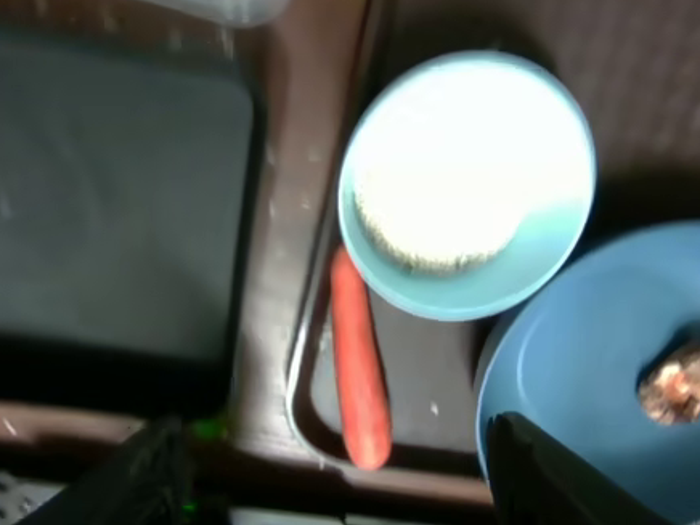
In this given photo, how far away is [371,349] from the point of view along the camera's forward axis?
30.0 cm

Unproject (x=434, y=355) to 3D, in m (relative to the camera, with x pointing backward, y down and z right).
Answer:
(-0.319, 0.057, 0.051)

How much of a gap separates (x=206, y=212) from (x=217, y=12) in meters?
0.100

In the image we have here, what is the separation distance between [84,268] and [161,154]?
0.078m

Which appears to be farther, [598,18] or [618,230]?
[618,230]

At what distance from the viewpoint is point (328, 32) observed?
0.256 m

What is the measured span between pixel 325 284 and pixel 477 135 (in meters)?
0.115

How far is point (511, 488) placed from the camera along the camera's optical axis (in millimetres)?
85

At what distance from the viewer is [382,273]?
10.44 inches

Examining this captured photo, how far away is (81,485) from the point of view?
0.214 feet

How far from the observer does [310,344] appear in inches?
12.18

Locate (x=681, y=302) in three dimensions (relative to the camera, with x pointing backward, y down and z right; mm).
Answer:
(-320, 24, 202)

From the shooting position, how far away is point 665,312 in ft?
1.062

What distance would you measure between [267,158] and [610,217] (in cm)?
19.7

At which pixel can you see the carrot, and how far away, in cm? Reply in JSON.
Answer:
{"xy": [362, 360], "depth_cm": 29.6}

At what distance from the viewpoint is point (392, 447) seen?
34.0cm

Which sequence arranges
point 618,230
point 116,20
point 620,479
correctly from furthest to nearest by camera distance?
1. point 620,479
2. point 618,230
3. point 116,20

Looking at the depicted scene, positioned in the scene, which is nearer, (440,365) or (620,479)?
(440,365)
